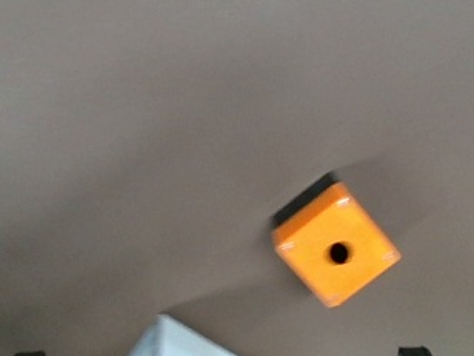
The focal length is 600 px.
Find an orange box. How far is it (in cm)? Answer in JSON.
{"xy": [325, 235], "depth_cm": 49.1}
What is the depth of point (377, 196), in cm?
55.3
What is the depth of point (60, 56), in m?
0.493
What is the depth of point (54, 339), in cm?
56.7
